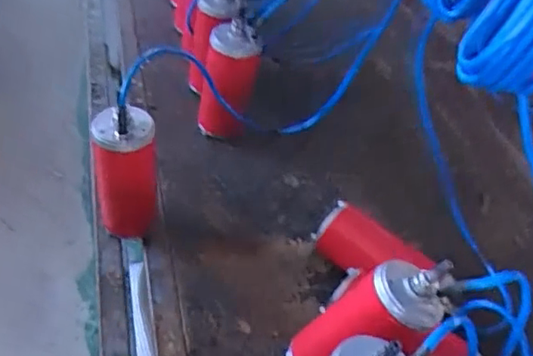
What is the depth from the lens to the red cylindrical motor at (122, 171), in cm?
72.2
